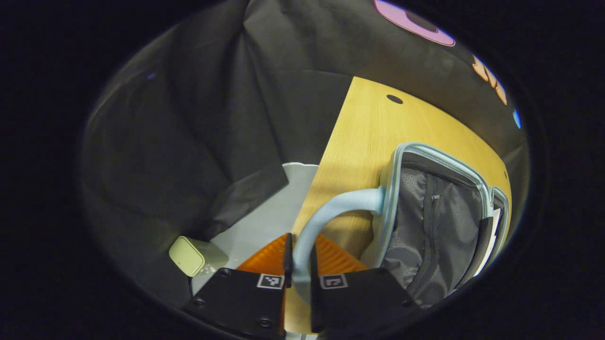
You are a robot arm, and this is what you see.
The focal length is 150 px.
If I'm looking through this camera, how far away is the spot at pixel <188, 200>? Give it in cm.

Approx. 45.8 cm.

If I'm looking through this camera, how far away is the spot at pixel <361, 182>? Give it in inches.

Approx. 7.8 in.

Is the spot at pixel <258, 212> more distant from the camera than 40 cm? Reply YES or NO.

YES.

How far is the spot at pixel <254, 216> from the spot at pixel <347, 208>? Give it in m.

Approx. 0.711 m.

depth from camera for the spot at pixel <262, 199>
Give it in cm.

Approx. 77.4 cm.

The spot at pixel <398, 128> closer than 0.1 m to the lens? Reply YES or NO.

NO.

